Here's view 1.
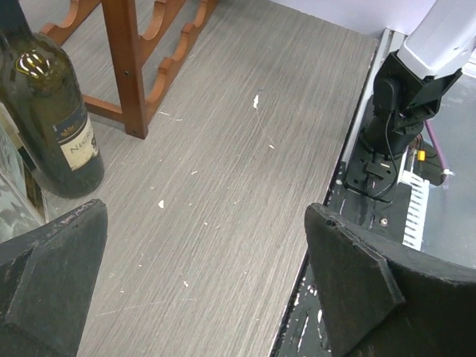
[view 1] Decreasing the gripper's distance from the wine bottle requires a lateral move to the left.
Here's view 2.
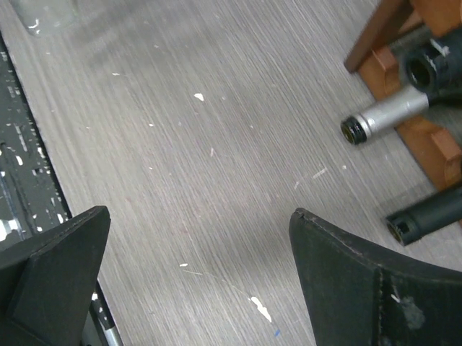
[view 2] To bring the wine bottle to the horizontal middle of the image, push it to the left.
